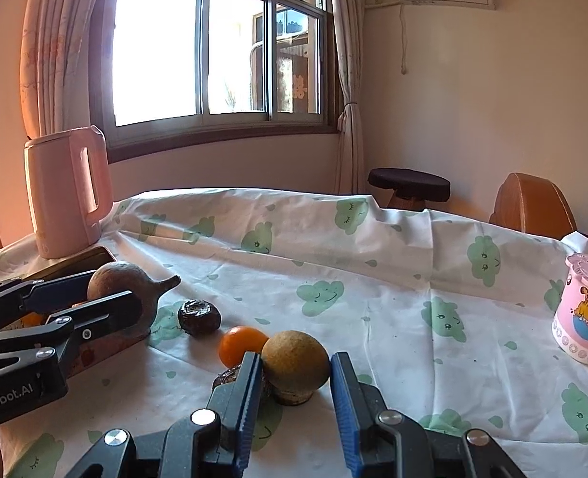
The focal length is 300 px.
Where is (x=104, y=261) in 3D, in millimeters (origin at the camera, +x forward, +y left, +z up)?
(310, 232, -20)

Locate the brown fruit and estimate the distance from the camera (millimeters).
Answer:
(122, 285), 139 millimeters

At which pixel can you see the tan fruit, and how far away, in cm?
(296, 360), 10.5 cm

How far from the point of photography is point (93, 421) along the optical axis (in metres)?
0.139

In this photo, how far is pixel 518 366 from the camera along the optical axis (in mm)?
180

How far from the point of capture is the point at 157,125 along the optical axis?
1.232 meters

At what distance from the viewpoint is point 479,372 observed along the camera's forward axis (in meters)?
0.181

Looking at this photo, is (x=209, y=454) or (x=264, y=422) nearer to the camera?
(x=209, y=454)

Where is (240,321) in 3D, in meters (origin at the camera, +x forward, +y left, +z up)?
(0.247, 0.047, -0.071)

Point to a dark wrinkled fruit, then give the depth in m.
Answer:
(199,317), 0.227 m

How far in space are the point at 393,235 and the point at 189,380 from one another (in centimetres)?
26.1

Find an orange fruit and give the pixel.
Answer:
(242,344)

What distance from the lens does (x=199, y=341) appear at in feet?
0.737

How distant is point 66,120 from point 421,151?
2.316 metres

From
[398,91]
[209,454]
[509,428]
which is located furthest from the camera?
[398,91]

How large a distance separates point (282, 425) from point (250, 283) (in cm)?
17.4

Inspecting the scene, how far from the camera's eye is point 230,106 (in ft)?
5.248

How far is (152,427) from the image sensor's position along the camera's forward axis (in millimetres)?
144

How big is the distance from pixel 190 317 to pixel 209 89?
1.519m

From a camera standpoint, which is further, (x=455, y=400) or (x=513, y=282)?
(x=513, y=282)

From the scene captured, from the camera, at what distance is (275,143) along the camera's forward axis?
70.53 inches
